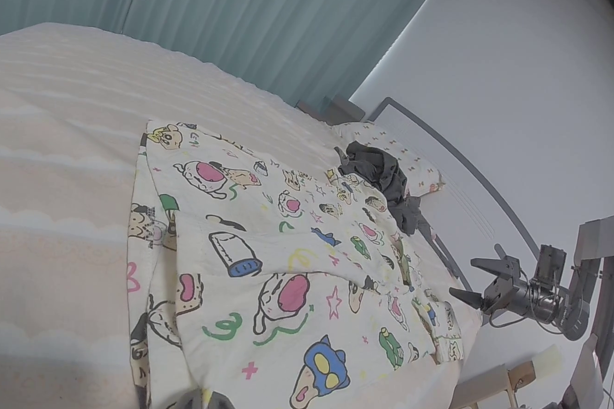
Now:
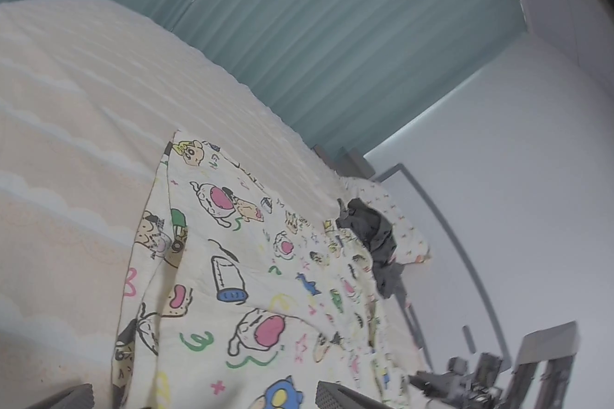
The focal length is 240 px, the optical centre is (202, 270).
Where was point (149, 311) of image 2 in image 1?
[158, 301]
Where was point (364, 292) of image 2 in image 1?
[387, 233]
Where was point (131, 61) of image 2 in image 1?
[86, 72]
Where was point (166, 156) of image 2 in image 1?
[142, 147]
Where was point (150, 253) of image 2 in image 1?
[147, 243]
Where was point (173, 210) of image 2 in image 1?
[161, 196]
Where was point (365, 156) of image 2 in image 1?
[350, 99]
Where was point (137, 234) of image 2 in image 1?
[129, 228]
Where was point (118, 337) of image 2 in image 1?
[132, 335]
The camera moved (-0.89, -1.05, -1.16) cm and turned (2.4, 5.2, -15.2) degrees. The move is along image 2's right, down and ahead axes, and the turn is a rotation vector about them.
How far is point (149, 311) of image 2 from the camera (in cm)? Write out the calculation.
Match in image 1: (158, 301)
Lens distortion: small
Without the rotation = (158, 301) rotated by (-2.4, -5.2, 15.2) degrees = (127, 296)
Shift in x = 127 − 149 = -22 px
Pixels from centre = 127 − 202 = -75 px
Depth = (focal length × move right − pixels from centre × move ahead) ÷ shift = (240 × (-0.89) − (-75) × (-1.16)) ÷ (-22) = (-213.6 − 87) ÷ (-22) = -300.6 ÷ (-22) = 13.7 cm
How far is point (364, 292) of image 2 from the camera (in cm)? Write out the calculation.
Match in image 1: (387, 233)
Lens distortion: too large to triangulate
Depth by eye ≈ 46.5 cm
